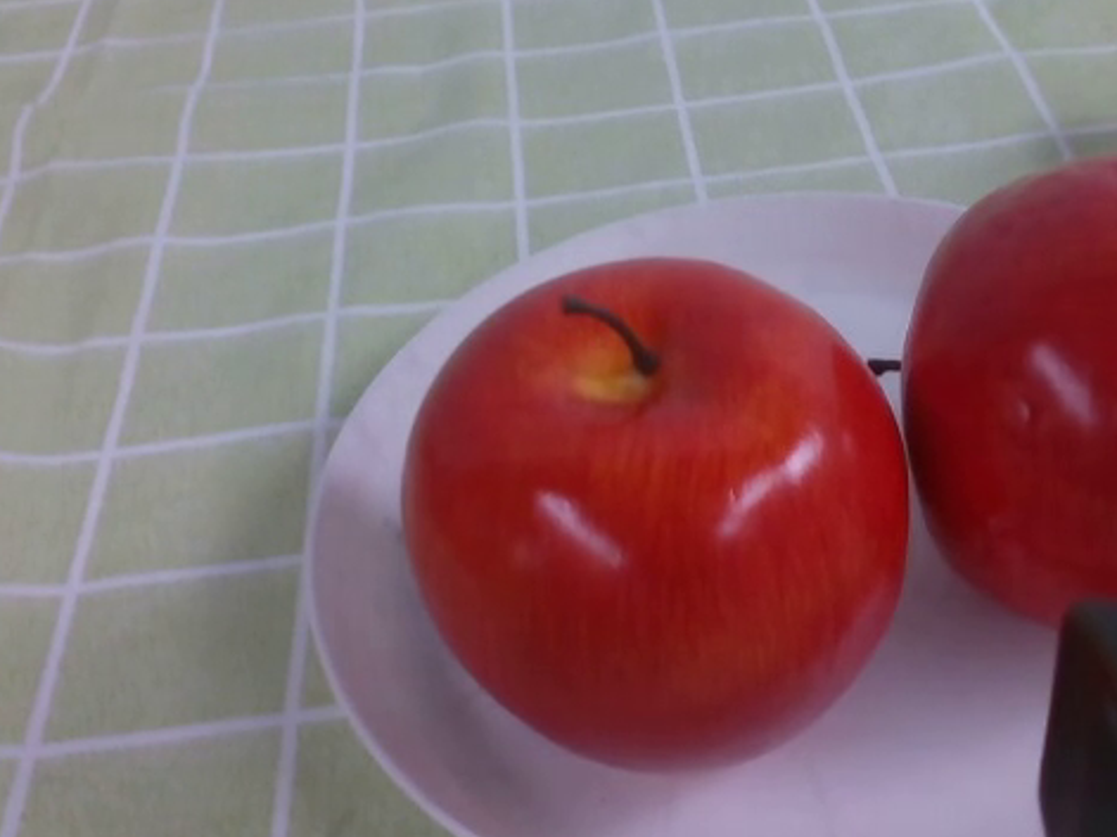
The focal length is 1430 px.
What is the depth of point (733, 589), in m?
0.199
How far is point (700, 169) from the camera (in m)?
0.386
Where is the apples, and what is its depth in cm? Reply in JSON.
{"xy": [650, 501], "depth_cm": 19.9}
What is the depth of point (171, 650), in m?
0.278
